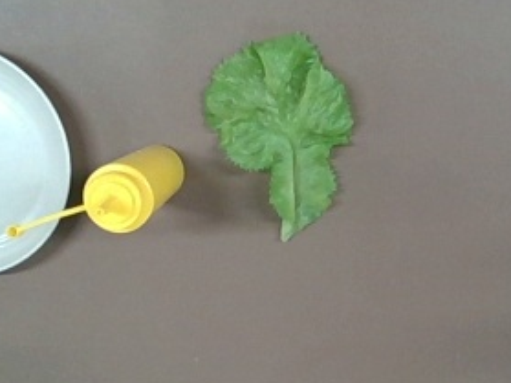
Edge to edge, how wide is the green lettuce leaf?
A. 5.1 cm
B. 11.0 cm
-> B
The green lettuce leaf is how far from the camera?
A. 38.9 cm
B. 58.9 cm
C. 25.8 cm
-> B
